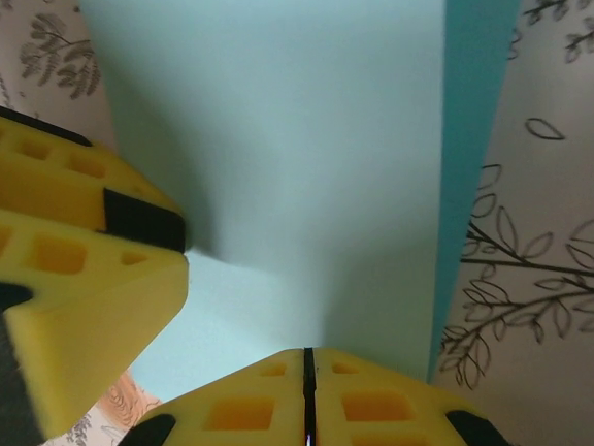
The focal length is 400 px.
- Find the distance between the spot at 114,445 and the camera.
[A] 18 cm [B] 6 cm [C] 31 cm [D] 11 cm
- [A]
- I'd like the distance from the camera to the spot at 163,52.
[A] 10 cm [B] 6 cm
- [A]
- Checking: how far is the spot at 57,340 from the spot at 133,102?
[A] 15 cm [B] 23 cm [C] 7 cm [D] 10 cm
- [C]
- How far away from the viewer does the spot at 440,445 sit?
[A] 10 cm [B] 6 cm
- [B]
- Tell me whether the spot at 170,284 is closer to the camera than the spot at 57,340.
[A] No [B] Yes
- [A]
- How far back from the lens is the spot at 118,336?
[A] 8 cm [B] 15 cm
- [A]
